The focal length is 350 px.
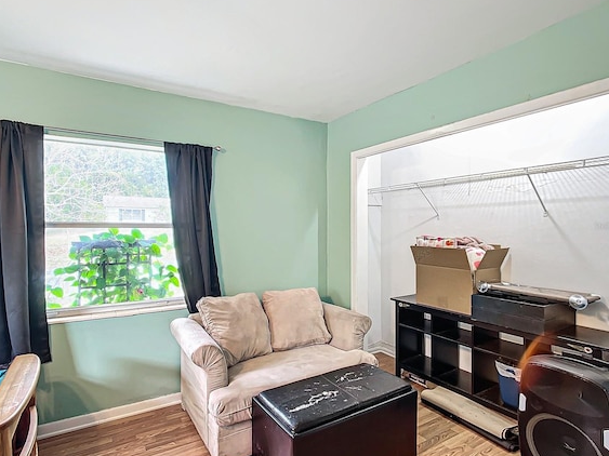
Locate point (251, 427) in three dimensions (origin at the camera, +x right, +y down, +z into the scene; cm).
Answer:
(-32, 118, 205)

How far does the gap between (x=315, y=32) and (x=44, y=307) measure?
2.44 m

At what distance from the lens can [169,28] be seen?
1.87 meters

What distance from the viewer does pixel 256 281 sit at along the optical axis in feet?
10.4

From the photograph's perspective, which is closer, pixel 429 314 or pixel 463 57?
pixel 463 57

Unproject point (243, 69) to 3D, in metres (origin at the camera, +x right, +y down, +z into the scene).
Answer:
(-0.42, -1.10, 2.39)

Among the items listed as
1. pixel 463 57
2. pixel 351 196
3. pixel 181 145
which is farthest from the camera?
pixel 351 196

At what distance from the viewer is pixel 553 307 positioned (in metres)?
2.25

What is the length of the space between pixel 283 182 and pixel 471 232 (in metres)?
1.77

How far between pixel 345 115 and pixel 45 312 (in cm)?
291

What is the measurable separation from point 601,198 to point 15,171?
383 centimetres

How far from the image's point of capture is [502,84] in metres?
2.20

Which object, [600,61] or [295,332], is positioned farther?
[295,332]

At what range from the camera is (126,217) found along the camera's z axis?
2627mm

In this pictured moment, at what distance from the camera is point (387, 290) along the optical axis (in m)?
3.95

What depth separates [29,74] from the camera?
2.22 meters

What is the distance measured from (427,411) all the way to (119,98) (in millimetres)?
3307

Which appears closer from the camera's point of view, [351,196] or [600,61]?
[600,61]

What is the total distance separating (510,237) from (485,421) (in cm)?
141

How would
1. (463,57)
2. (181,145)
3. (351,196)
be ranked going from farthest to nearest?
(351,196)
(181,145)
(463,57)

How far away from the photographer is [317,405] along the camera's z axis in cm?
186

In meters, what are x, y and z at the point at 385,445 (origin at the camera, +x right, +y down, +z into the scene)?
(0.45, 1.22, 1.98)

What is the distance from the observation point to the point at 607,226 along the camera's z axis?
2.38 metres
